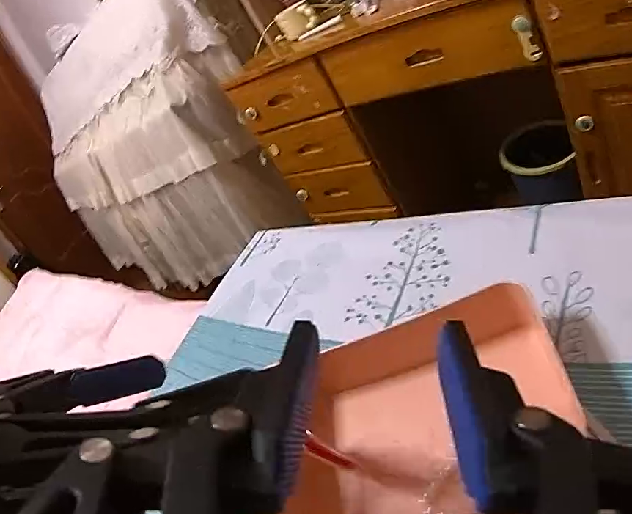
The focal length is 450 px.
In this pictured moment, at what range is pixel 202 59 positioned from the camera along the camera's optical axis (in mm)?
1247

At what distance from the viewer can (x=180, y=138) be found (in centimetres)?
125.8

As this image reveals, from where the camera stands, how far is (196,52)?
1.23 m

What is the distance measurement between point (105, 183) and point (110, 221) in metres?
0.27

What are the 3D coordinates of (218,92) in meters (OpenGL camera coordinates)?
(-0.304, 0.488, -1.272)

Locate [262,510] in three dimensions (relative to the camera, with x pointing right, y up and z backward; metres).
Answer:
(-0.011, -0.045, -0.071)

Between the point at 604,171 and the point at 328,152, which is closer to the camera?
the point at 604,171

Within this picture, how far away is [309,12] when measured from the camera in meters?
1.00

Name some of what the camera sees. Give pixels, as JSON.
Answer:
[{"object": "red bracelet", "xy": [331, 452]}]

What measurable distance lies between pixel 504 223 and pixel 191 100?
43.82 inches

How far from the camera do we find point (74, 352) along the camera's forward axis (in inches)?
36.12

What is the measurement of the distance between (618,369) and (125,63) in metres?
1.61

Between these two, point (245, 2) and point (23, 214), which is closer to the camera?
point (245, 2)

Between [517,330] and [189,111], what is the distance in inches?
46.62

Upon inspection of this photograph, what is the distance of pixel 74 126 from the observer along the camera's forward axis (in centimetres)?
183.4

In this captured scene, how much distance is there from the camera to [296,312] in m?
0.40

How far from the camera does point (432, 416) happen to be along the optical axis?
0.839 feet

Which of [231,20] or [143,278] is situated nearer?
[231,20]
